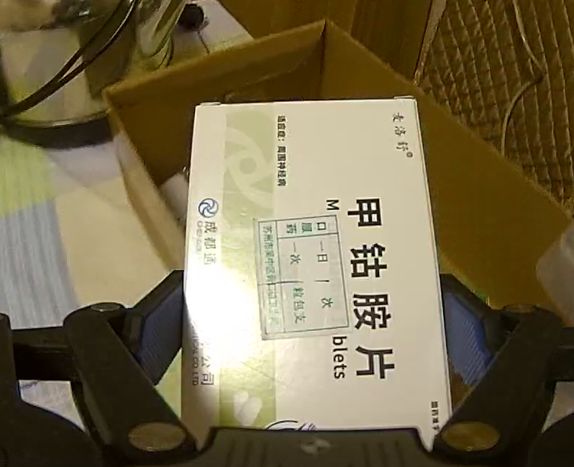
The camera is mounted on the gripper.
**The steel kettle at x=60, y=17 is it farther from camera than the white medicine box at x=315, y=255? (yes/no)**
Yes

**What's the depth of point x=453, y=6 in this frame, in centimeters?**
83.4

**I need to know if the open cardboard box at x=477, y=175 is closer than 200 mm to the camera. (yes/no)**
No

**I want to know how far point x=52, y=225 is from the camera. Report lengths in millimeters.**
457

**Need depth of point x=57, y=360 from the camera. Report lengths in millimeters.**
91

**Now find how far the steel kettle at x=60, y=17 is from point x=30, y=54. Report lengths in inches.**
1.9

